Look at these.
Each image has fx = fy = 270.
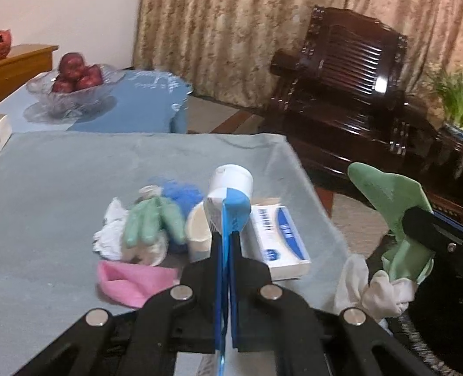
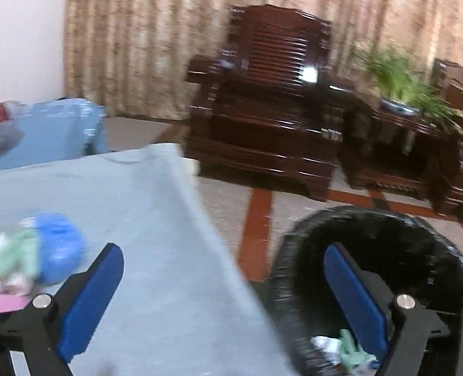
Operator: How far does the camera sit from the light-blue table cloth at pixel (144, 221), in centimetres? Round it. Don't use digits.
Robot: Thirty-six centimetres
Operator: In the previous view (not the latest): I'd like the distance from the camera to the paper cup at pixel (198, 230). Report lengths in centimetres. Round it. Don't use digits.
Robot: Twenty-five centimetres
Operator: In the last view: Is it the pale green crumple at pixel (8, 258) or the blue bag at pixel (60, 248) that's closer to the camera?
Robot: The pale green crumple
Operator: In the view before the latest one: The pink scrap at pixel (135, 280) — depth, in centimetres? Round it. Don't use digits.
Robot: Twenty-three centimetres
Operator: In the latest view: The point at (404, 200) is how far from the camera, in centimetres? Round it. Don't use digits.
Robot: One hundred forty-seven centimetres
